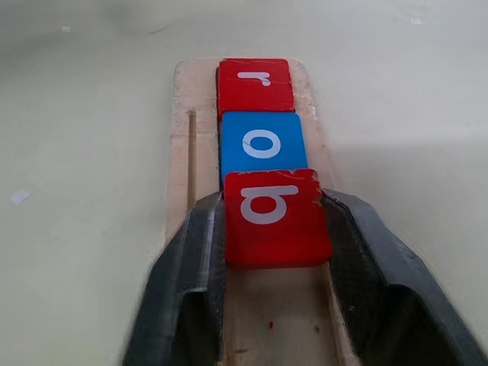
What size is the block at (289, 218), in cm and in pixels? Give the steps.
True size ≈ 2.9 cm
Opposite edges: (226, 221), (324, 217)
Size in pixels = sqrt((324 - 226)^2 + (221 - 217)^2) = 98 px
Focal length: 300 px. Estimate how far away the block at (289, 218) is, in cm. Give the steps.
Distance from the camera = focal length * true size / size in pixels = 300 * 2.9 / 98 = 8.9 cm
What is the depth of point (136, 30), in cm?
15.4
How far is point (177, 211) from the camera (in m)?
0.104
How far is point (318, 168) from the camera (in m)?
0.113
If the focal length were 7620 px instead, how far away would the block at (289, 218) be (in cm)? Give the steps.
Distance from the camera = focal length * true size / size in pixels = 7620 * 2.9 / 98 = 225.5 cm
